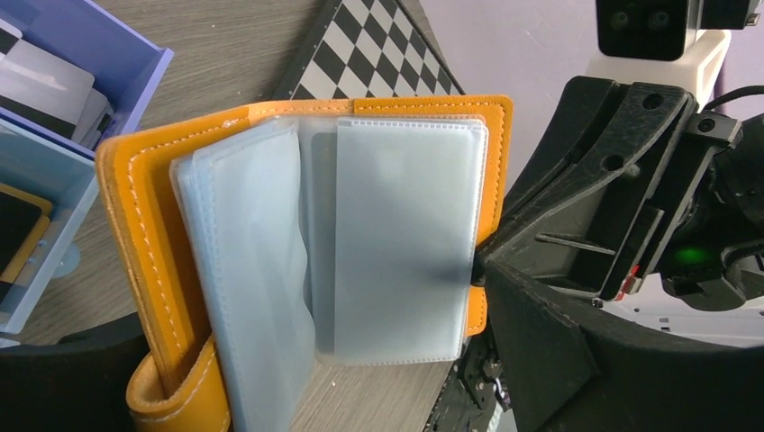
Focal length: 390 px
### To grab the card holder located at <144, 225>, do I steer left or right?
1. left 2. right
1.

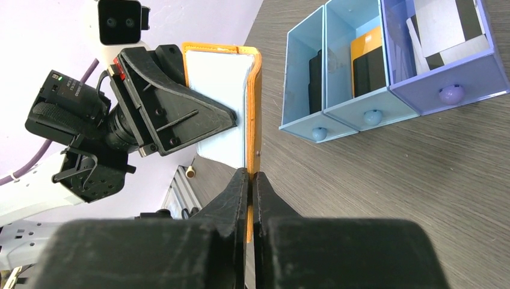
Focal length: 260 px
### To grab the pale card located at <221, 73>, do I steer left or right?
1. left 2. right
1.

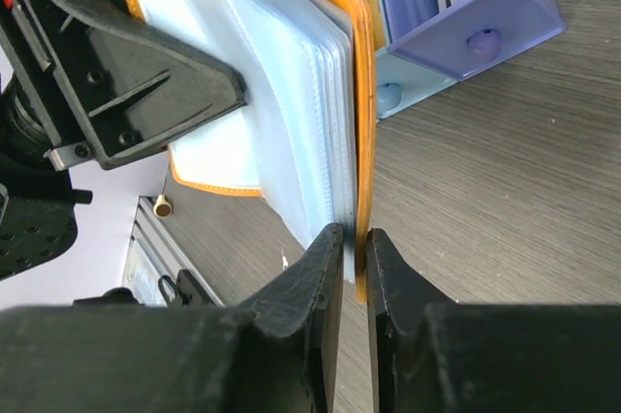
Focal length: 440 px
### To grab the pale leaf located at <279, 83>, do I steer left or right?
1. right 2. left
2.

